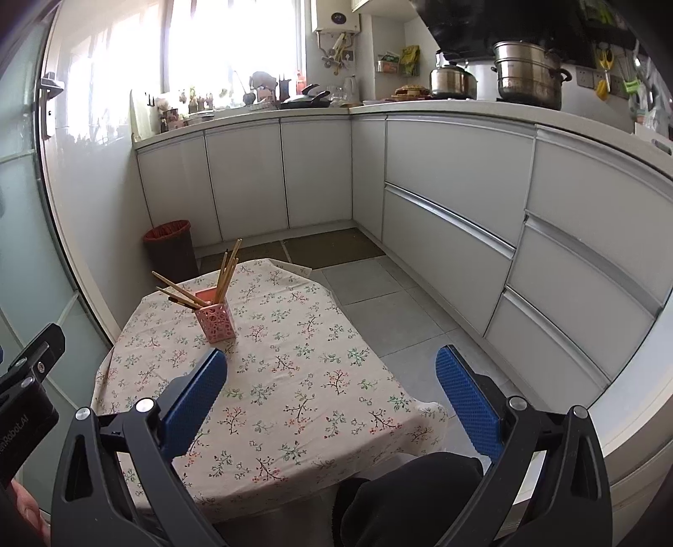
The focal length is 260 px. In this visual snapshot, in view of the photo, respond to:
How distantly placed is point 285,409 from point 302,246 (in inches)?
46.60

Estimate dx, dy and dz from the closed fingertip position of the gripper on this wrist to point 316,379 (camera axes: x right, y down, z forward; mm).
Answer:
(-31, 153, 332)

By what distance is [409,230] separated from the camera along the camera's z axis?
105.2 centimetres

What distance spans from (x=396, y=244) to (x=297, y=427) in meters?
0.982

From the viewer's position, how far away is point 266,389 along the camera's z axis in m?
0.442

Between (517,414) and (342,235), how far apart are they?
5.156 ft

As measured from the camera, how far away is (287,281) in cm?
73.0

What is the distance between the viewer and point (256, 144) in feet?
3.921

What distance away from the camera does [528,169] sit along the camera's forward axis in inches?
17.57

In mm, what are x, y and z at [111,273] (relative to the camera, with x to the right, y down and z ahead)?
(-841, -17, 725)

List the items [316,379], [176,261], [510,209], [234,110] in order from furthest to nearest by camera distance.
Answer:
[234,110] > [176,261] > [510,209] > [316,379]

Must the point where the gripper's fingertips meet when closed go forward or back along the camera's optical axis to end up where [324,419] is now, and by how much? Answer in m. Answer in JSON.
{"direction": "forward", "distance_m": 0.260}

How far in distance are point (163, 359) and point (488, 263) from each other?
0.902 meters

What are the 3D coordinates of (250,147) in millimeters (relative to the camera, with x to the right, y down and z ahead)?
(-426, -685, 1197)

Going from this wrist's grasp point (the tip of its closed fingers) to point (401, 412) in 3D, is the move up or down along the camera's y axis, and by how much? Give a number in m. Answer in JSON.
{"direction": "down", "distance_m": 0.193}

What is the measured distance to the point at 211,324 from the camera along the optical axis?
20.33 inches

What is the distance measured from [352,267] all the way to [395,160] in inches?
22.11

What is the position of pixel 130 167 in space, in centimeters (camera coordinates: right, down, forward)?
(-100.0, -55.0, 90.6)

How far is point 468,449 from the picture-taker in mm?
513

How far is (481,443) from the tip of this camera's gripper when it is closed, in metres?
0.084

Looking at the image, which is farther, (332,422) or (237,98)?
(237,98)

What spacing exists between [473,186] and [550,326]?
1.480ft

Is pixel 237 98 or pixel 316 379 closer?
pixel 316 379

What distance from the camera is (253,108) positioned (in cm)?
145.7

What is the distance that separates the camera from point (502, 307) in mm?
637

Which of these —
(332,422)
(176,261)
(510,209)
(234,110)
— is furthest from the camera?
(234,110)

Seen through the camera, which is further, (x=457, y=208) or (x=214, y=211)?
(x=214, y=211)
